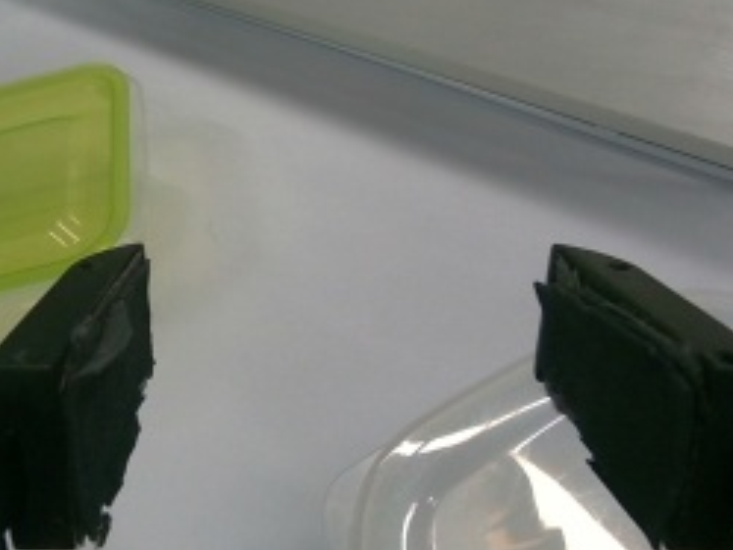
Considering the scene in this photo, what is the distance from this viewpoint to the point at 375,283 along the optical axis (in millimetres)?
240

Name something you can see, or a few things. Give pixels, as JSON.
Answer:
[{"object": "clear lid", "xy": [490, 519]}]

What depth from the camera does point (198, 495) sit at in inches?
7.82

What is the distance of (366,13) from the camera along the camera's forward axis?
1.035 feet

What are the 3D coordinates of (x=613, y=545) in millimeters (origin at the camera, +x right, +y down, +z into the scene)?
(65, 72, 182)

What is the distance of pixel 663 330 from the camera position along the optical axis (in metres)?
0.08

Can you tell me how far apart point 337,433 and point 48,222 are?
0.16 metres

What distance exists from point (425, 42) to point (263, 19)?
9.2 centimetres

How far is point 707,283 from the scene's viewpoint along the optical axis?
232mm

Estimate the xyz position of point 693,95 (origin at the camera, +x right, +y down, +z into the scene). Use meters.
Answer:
(0.127, -0.071, 0.265)

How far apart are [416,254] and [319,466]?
0.09 m

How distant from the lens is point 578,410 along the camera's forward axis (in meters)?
0.09

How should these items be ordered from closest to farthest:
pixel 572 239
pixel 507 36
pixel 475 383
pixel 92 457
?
1. pixel 92 457
2. pixel 475 383
3. pixel 572 239
4. pixel 507 36

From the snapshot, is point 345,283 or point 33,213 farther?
point 33,213

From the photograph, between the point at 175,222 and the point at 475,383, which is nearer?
the point at 475,383

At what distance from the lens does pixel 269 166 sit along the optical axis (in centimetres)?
27.8

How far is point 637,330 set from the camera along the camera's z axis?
81 millimetres

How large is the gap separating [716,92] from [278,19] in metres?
0.20
